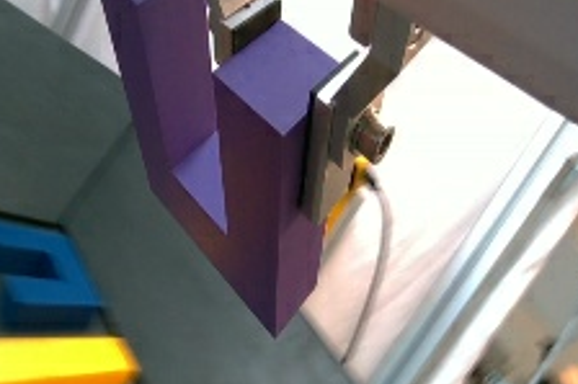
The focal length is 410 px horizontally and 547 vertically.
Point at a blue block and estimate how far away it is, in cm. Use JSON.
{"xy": [47, 284], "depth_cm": 42.8}
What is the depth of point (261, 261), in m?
0.157
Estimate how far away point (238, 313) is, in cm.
51.5
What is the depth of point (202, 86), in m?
0.182
